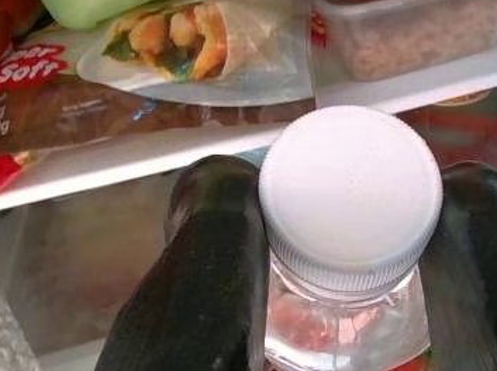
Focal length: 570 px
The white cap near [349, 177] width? 1.1 in.
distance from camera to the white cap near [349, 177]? 3.5 in.
